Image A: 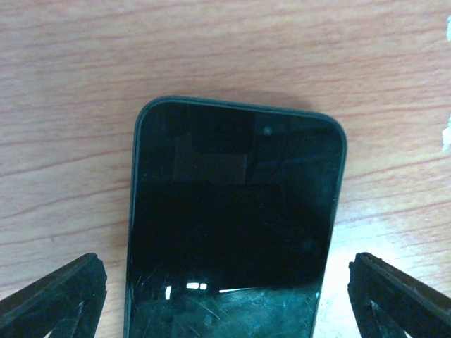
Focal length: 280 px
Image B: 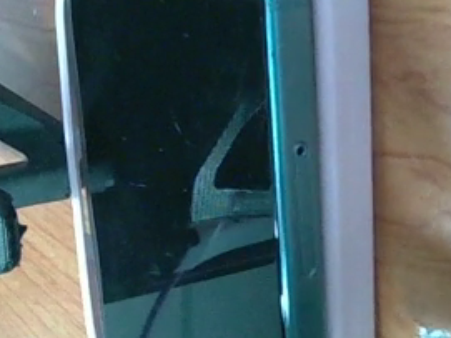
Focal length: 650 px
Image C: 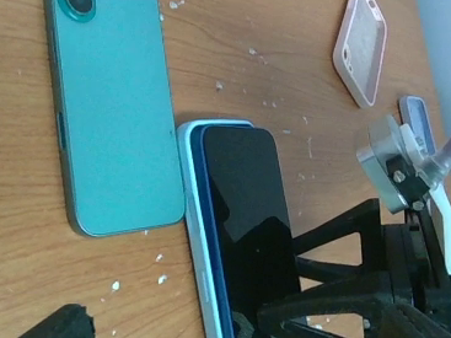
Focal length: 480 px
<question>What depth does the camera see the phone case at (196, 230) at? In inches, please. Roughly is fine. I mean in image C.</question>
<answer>11 in.</answer>
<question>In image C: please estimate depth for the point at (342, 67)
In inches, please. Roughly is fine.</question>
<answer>18 in.</answer>
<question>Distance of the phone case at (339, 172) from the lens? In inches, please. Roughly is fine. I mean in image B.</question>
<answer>4 in.</answer>
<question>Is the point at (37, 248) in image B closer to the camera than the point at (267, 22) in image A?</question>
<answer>No.</answer>
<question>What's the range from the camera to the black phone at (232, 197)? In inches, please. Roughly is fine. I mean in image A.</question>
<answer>4 in.</answer>
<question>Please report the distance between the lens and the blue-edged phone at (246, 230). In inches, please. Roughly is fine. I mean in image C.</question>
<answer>11 in.</answer>
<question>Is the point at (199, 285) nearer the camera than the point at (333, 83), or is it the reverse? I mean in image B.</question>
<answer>The point at (333, 83).</answer>
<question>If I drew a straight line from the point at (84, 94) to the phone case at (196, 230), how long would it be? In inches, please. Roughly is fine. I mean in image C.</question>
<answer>4 in.</answer>
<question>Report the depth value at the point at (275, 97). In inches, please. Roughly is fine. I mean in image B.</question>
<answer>3 in.</answer>
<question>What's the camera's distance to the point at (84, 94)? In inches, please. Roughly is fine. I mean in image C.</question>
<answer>9 in.</answer>
